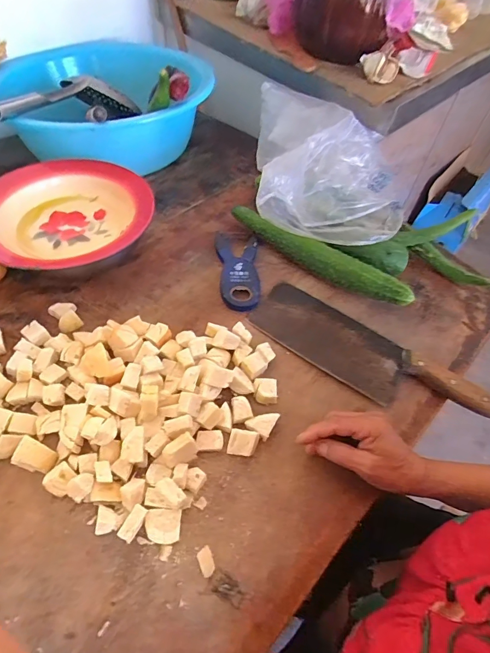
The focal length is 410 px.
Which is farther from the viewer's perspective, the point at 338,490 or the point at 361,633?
the point at 338,490

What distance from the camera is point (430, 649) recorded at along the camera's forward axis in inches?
10.30

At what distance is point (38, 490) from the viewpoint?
411mm

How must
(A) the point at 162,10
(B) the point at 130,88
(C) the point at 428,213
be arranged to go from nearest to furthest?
(B) the point at 130,88 < (A) the point at 162,10 < (C) the point at 428,213

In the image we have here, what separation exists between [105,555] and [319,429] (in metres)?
0.240

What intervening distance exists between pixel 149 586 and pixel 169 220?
0.499 m

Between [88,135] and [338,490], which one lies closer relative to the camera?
[338,490]

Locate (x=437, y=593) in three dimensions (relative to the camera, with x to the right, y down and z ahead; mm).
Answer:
(141, 195, 300)

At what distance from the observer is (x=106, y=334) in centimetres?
47.8

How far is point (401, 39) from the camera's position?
2.121 feet

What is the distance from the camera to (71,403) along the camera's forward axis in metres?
0.456

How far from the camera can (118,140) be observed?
2.054 feet

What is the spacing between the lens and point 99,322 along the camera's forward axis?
52.1cm

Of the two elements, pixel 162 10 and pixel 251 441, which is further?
pixel 162 10

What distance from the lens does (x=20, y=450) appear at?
16.04 inches

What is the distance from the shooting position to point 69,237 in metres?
0.551

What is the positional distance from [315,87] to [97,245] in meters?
0.441

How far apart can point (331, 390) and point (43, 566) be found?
35.1cm

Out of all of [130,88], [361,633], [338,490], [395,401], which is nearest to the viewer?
[361,633]

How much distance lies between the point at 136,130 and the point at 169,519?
21.37 inches

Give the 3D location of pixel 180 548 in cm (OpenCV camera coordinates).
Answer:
(-6.3, 21.5, 39.6)

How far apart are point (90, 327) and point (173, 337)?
10.5 cm

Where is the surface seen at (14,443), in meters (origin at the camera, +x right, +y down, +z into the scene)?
(-0.235, 0.120, 0.417)
